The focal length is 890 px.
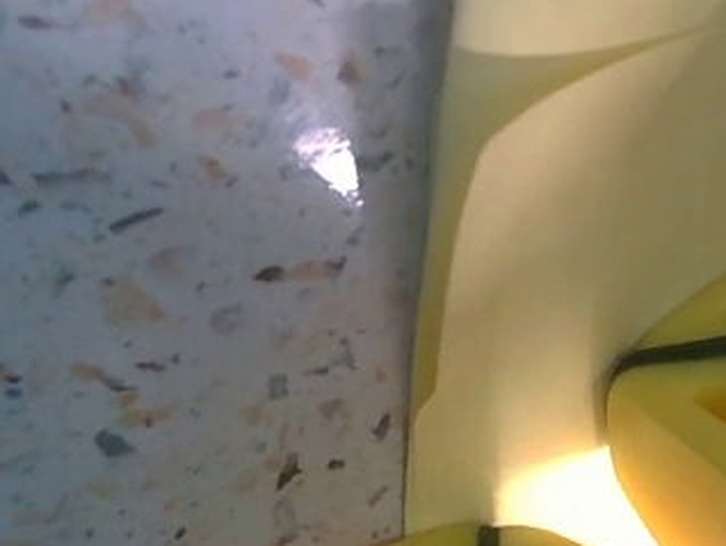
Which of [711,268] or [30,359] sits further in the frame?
[711,268]

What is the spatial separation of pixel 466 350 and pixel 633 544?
42 mm

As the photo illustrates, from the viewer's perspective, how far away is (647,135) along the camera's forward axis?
7.6 cm

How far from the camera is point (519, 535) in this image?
84mm

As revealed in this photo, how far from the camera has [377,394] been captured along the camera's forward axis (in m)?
0.08

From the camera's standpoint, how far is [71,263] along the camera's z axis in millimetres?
62

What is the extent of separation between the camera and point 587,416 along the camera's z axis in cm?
8.9

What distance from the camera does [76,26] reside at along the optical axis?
0.06 meters

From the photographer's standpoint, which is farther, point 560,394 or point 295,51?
point 560,394

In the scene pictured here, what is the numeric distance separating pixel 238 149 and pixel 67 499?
0.098 feet

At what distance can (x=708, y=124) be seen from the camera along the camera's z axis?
0.08m

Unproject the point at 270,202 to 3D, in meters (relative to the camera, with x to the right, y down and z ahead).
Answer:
(-0.007, -0.005, 0.066)

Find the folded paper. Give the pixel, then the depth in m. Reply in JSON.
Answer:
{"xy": [658, 151], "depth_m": 0.077}

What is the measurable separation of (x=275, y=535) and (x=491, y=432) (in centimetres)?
2.2

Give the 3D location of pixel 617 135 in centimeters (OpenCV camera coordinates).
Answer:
(2.2, -1.2, 7.4)

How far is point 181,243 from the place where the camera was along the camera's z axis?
0.07m

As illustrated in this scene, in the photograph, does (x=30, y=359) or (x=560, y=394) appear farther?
(x=560, y=394)
